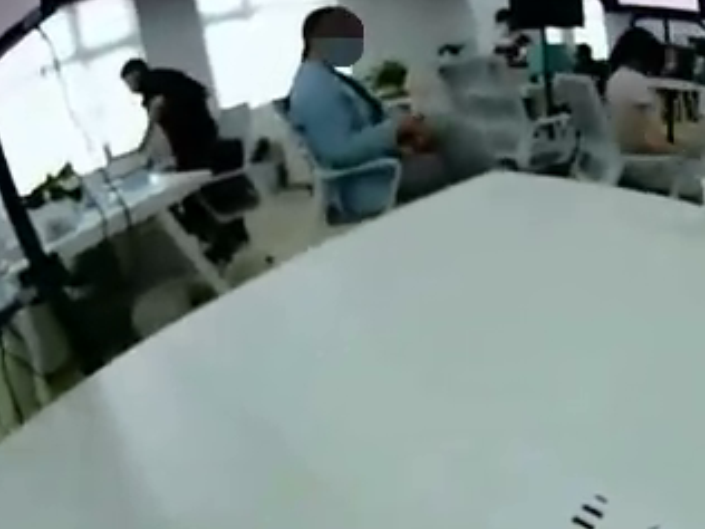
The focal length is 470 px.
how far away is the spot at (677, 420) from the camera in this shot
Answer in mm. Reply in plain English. About 240 mm.
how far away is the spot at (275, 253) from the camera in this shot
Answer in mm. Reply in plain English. About 3042 mm.
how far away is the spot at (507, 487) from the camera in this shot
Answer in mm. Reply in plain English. About 232 mm.
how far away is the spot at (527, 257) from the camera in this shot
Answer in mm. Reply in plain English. About 500 mm.
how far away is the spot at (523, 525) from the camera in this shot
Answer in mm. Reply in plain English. About 206 mm.
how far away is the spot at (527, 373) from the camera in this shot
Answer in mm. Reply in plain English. About 319 mm.
